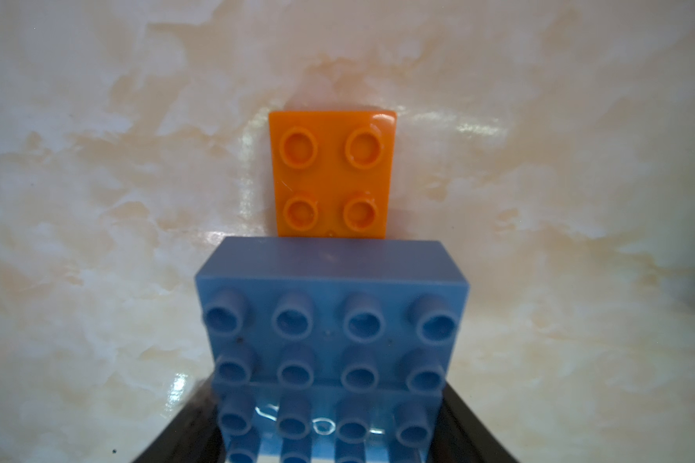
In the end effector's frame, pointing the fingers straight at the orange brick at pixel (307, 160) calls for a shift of 0.3 centimeters to the left and 7.2 centimeters up.
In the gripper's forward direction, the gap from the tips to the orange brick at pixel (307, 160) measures 0.9 centimeters.
